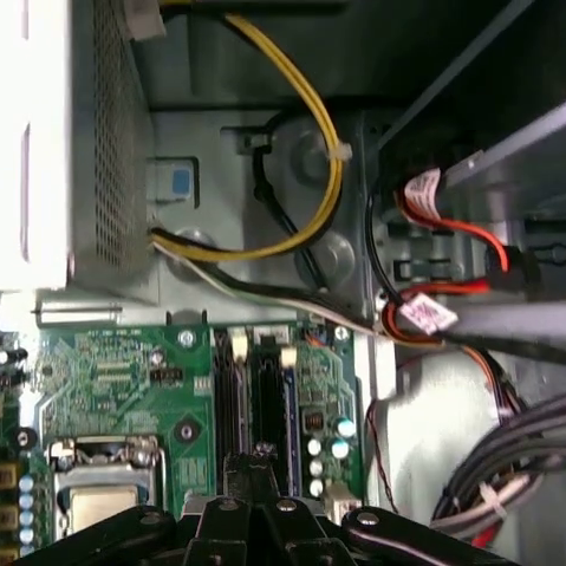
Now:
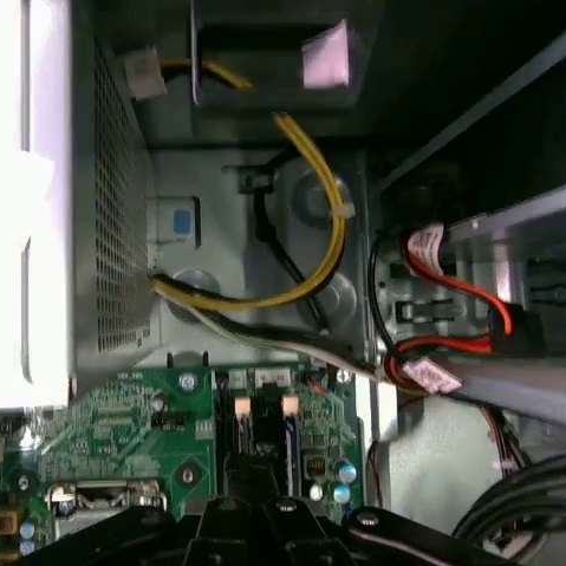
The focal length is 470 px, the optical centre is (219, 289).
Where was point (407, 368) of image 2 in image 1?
[404, 308]
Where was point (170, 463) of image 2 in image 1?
[169, 419]
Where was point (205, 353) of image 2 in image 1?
[203, 311]
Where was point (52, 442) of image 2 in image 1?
[51, 398]
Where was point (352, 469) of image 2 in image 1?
[351, 424]
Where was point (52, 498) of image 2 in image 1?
[51, 453]
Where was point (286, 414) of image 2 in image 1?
[284, 367]
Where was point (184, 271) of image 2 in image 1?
[183, 230]
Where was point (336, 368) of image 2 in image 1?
[334, 323]
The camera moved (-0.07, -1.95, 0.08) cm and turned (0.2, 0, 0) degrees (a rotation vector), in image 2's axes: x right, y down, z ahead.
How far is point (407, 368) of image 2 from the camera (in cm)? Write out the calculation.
Same point in image 1: (404, 308)
Lens distortion: small
Corrected for the turn = (404, 308) rotated by (-0.2, 0, 0) degrees = (404, 310)
Disparity in y = 310 - 368 = -58 px
Pixels from centre = 310 - 289 = 21 px
Depth = (focal length * move down - pixels from centre * move ahead) / disparity = (470 * (-1.95) - 21 * 0.08) / (-58) = (-916.5 - 1.68) / (-58) = -918.18 / (-58) = 15.8 cm
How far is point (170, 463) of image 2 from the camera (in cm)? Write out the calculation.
Same point in image 1: (169, 419)
Lens distortion: small
Corrected for the turn = (169, 419) rotated by (-0.2, 0, 0) degrees = (169, 421)
Disparity in y = 421 - 463 = -42 px
Pixels from centre = 421 - 289 = 132 px
Depth = (focal length * move down - pixels from centre * move ahead) / disparity = (470 * (-1.95) - 132 * 0.08) / (-42) = (-916.5 - 10.56) / (-42) = -927.06 / (-42) = 22.1 cm
